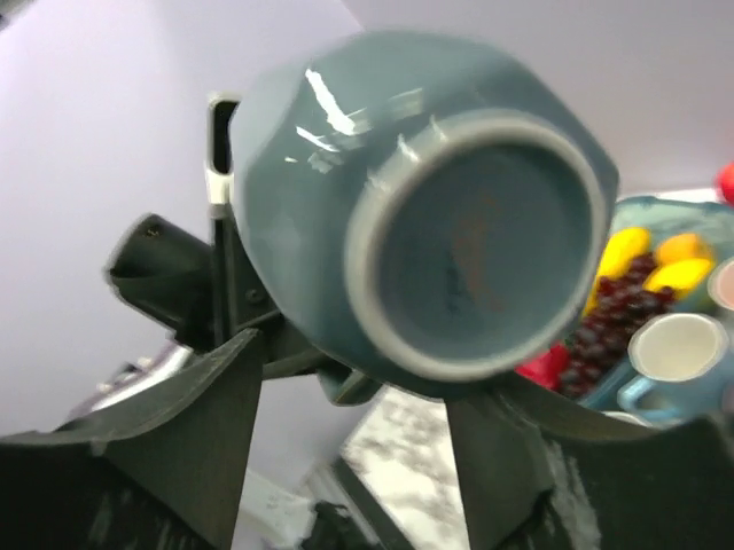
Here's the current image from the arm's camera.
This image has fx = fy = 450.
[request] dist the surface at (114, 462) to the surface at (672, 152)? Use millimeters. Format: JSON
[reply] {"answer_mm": 850}
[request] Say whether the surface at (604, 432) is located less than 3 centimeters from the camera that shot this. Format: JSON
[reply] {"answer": false}
